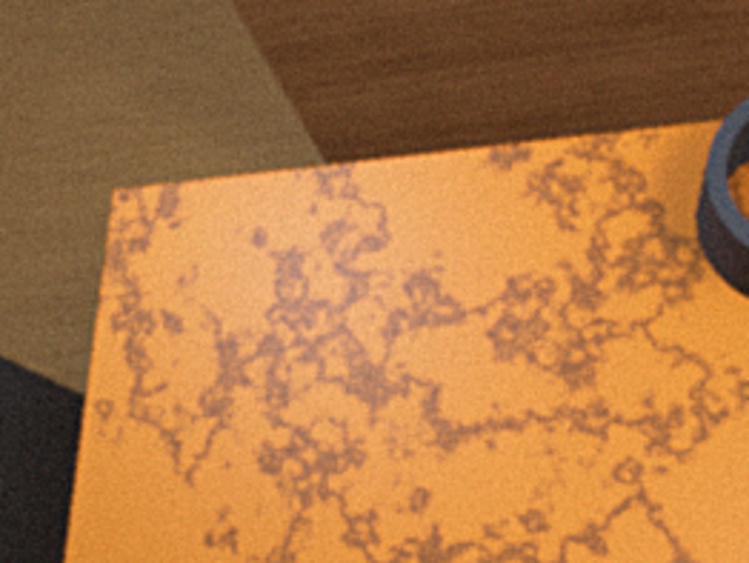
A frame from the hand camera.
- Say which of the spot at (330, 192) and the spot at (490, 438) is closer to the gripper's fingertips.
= spot at (490, 438)
